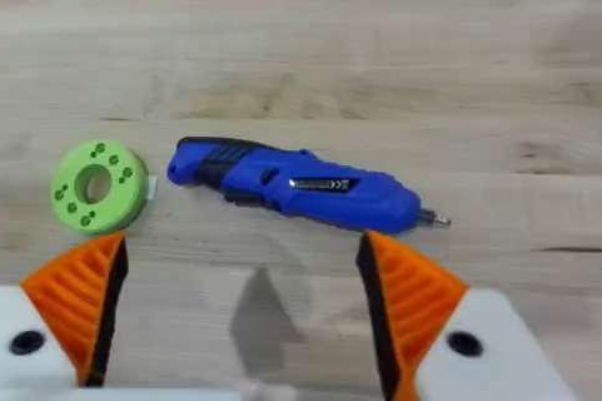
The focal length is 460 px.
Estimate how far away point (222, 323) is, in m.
0.39
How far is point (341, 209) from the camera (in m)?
0.33
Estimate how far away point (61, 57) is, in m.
0.48
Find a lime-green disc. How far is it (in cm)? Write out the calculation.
Location: (99, 157)
Edge pixels: (51, 187), (147, 187)
Size in the image = 147 - 51 = 96 px
Real size: about 9.0 cm
Depth = focal length * real size / size in the image = 460 * 9.0 / 96 = 43.1 cm
